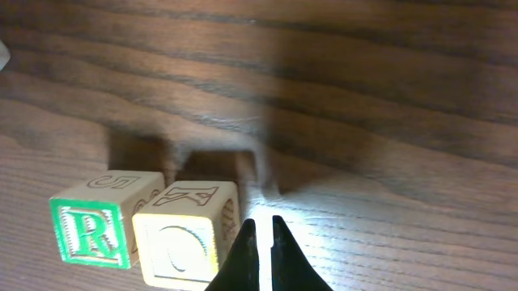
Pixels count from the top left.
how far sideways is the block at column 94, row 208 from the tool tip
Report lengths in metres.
Left 0.057 metres
